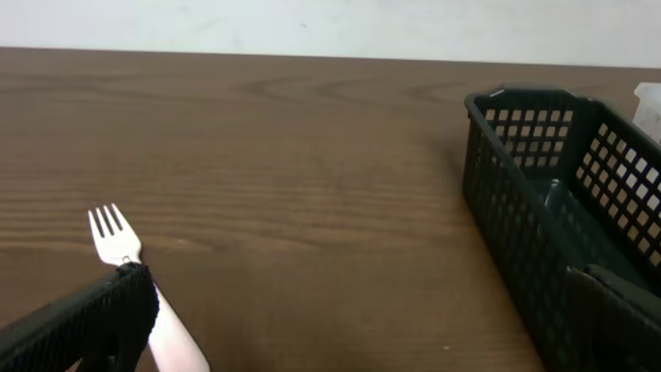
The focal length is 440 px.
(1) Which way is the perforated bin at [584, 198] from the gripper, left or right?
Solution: right
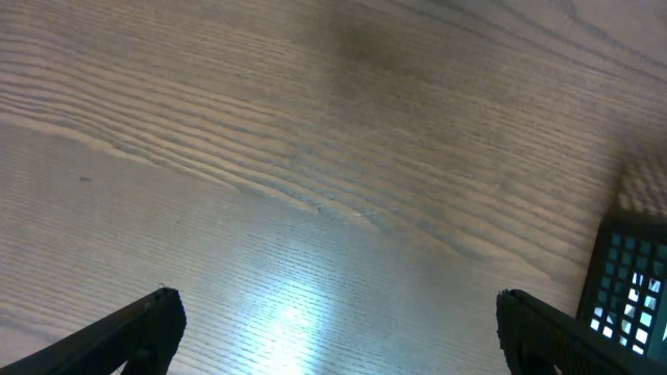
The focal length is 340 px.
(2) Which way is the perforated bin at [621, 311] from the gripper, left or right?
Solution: right
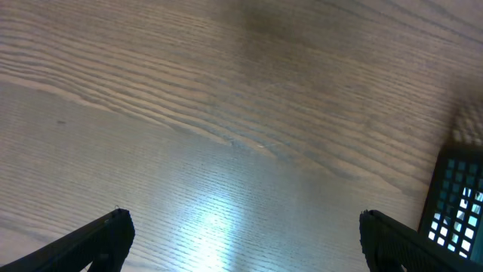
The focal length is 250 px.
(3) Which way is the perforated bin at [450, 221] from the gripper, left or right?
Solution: right
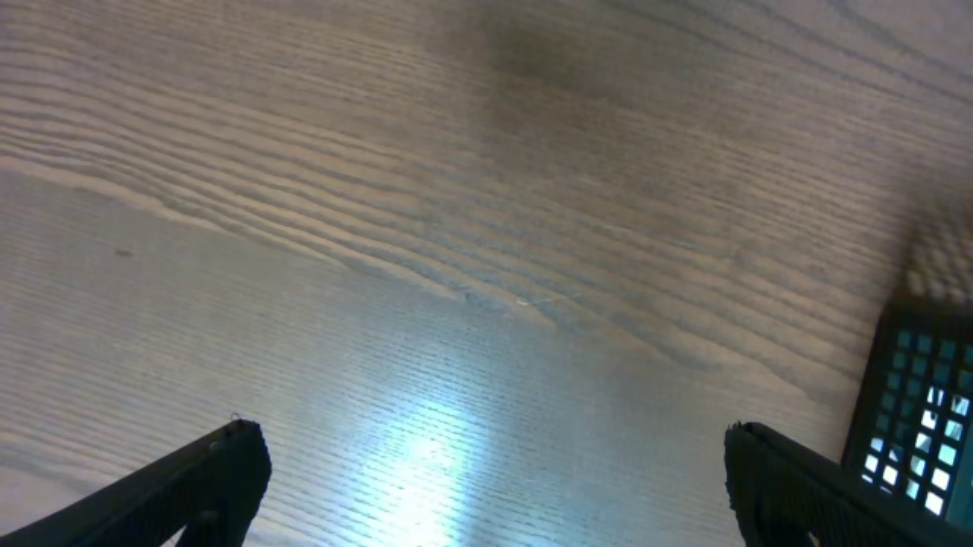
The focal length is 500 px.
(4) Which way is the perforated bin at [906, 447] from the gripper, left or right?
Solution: right
